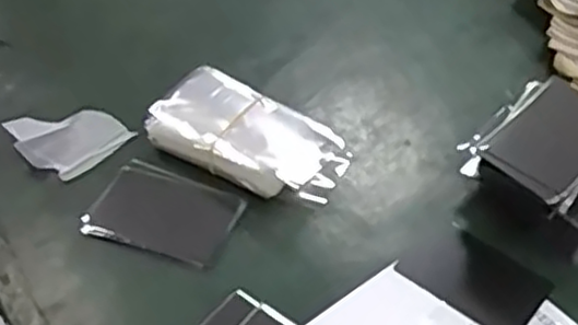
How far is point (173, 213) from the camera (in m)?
0.50
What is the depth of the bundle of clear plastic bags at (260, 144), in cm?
53.1
